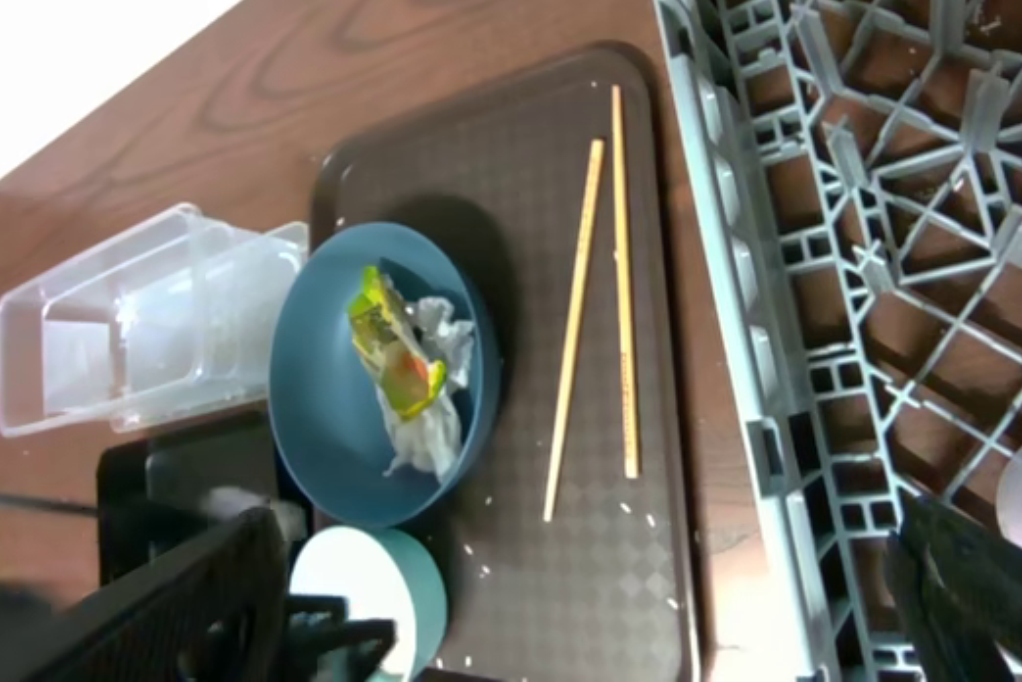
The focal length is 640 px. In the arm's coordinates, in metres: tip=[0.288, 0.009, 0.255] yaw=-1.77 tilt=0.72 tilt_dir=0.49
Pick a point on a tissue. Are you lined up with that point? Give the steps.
Tissue: at (427, 426)
Spot straight below the gripper: (827, 445)
Offset right in the image ≈ -0.237 m
Offset up in the image ≈ 0.003 m
Image right, in the arm's axes = (cos(yaw), sin(yaw)) = (cos(-1.77), sin(-1.77)) = (-0.198, -0.980)
Image up, in the arm's axes = (-sin(yaw), cos(yaw)) = (0.980, -0.198)
Move = offset right × image right + offset up × image up = -0.237 × (-0.198, -0.980) + 0.003 × (0.980, -0.198) = (0.050, 0.232) m
New position = tip + move = (0.288, 0.009) + (0.050, 0.232) = (0.338, 0.241) m
Distance to move = √(0.050² + 0.232²) = 0.237 m
Lined up (within 0.02 m)? 0.237 ≥ 0.02, so no
